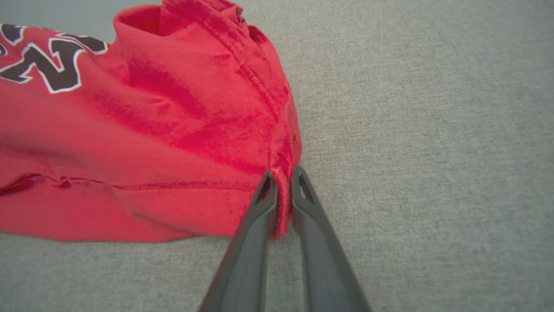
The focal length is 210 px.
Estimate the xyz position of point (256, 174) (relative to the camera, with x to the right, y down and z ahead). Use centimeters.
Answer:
(-1.2, 1.1, 12.0)

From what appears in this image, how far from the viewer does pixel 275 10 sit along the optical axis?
0.226 m

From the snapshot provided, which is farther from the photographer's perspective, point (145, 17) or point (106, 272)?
point (145, 17)

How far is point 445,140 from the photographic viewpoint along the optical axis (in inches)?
4.56

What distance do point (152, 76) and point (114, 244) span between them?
0.365 ft

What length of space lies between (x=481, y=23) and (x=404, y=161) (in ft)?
0.503

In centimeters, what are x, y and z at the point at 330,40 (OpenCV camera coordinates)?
(4.4, -9.6, 17.8)

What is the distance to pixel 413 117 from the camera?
0.126 meters

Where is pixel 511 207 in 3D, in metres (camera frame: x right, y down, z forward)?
(0.110, 0.025, 0.095)

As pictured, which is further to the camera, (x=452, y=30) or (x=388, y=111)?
(x=452, y=30)

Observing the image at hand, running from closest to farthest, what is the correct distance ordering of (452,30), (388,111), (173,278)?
(173,278), (388,111), (452,30)

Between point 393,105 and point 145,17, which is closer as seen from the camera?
point 393,105

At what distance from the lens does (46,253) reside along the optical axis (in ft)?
0.426

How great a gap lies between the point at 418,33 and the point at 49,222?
0.975ft

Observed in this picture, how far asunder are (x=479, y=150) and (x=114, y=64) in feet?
0.825

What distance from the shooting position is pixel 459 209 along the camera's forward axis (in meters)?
0.099

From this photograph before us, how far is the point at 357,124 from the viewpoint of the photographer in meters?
0.130

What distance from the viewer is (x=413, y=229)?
10.0cm

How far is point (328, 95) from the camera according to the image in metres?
0.145

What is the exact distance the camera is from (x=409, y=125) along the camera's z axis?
0.124 meters

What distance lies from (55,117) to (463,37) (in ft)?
0.953

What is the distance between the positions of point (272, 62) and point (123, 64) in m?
0.116

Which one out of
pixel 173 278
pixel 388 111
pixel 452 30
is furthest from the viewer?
pixel 452 30
